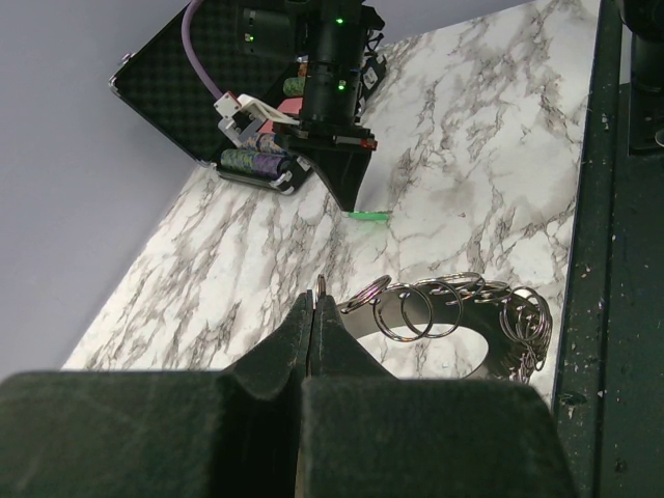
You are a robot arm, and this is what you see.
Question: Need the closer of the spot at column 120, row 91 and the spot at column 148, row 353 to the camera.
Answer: spot at column 148, row 353

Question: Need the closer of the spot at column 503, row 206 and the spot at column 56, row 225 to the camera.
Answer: spot at column 503, row 206

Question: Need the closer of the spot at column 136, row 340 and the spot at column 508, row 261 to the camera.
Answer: spot at column 508, row 261

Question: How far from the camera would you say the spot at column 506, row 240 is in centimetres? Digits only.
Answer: 40.1

